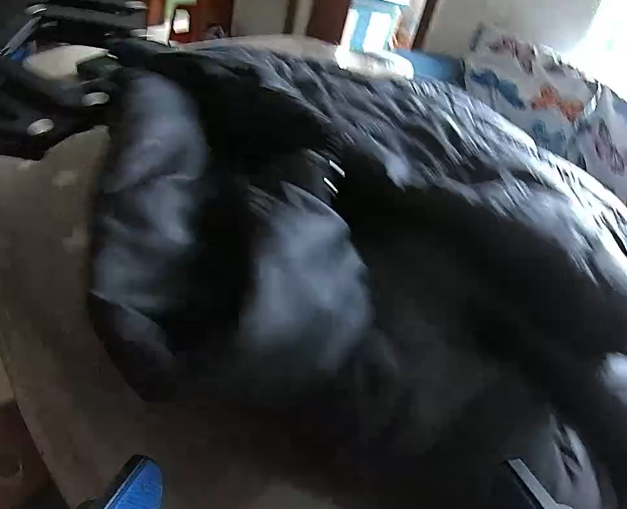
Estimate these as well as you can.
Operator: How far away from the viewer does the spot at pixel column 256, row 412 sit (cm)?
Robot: The camera is 18.7 cm from the spot at pixel column 256, row 412.
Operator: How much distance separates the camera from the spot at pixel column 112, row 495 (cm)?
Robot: Close to 7.3 cm.
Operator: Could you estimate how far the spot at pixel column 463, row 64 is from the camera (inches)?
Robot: Its depth is about 69.9 in.
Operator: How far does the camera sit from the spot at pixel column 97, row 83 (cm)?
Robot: 17.2 cm or so.
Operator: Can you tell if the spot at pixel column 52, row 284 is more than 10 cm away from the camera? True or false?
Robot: True.
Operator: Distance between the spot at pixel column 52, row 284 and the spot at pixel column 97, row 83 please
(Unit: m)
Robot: Best guess: 0.134 m.
